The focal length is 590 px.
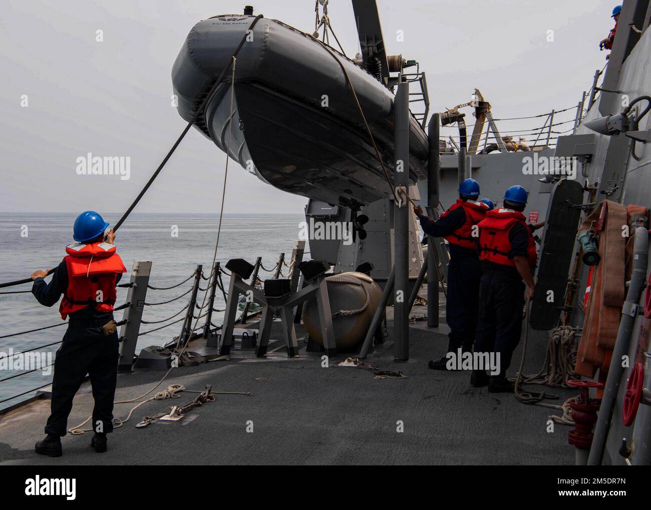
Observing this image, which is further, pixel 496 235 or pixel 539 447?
pixel 496 235

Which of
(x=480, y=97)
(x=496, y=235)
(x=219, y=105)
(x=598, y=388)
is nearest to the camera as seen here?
(x=598, y=388)

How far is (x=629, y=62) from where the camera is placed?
14.4 ft

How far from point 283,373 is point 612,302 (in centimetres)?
334

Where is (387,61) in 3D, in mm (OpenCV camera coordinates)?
(821, -2569, 7875)

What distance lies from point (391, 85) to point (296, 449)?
614cm

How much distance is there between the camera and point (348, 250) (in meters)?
10.4

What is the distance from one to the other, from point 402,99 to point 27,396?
652 centimetres

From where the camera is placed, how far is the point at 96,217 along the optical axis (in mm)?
3521

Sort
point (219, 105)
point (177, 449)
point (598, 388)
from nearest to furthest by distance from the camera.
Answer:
point (598, 388), point (177, 449), point (219, 105)

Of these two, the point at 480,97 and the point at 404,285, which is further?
the point at 480,97

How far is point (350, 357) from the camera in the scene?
231 inches

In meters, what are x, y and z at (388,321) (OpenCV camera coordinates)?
(0.92, 0.96, 8.62)

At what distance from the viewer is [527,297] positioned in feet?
16.7

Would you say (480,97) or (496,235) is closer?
(496,235)

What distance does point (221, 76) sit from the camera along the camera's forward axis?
15.8 feet

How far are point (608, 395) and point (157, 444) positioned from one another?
8.15 ft

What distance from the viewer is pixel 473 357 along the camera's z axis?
486cm

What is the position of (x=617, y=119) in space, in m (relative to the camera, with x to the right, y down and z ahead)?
(1.49, -0.69, 3.03)

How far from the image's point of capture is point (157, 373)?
5.39m

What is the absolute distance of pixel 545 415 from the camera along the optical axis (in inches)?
162

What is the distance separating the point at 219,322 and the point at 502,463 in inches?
492

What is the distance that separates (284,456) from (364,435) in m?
0.61
